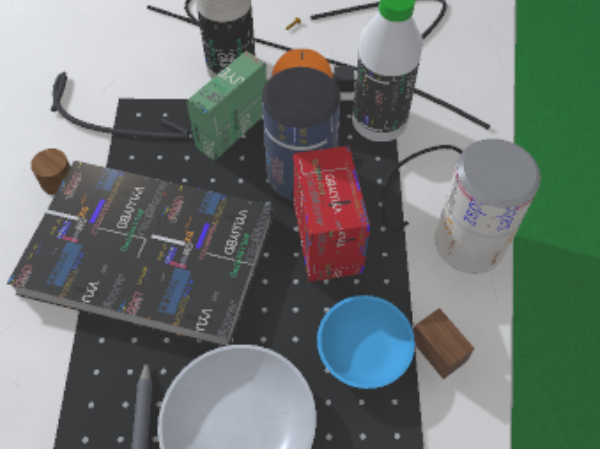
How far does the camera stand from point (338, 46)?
0.788m

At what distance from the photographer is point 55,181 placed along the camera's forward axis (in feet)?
2.201

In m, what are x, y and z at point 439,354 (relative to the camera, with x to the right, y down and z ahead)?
(0.112, 0.103, 0.572)

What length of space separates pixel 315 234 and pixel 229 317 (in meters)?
0.104

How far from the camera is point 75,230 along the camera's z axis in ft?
2.099

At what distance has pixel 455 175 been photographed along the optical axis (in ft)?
1.857

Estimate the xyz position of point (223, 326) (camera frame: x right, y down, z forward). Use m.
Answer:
(-0.062, 0.083, 0.594)

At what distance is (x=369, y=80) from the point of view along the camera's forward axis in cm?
64.9

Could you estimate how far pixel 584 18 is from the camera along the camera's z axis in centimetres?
192.8

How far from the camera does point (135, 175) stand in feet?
2.196

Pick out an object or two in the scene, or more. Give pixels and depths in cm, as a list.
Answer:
- book (146,253): 62.8 cm
- bottle (223,7): 66.6 cm
- marker (140,426): 56.5 cm

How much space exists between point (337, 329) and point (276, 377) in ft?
0.213

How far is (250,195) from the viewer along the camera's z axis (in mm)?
685

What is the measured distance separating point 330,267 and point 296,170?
0.090 metres
